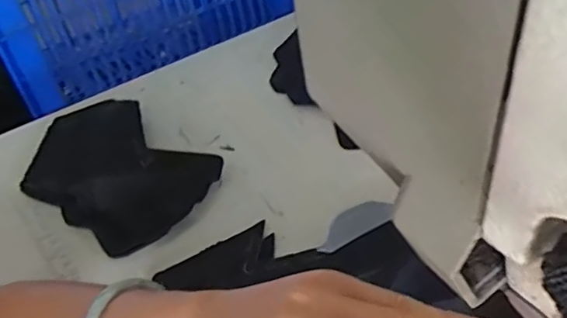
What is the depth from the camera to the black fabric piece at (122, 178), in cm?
56.1
